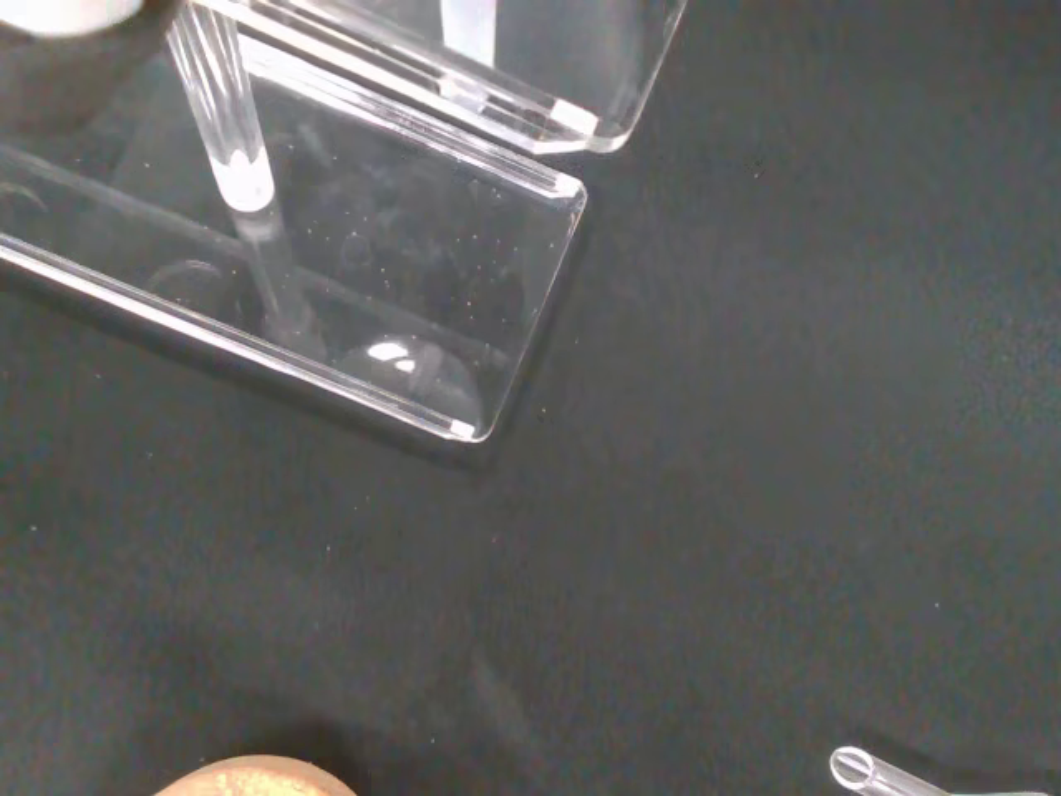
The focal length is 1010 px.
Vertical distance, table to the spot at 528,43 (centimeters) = 17.6
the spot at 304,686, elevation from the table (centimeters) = 0.0
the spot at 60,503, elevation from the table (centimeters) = 0.0
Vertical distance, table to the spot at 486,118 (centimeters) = 17.1
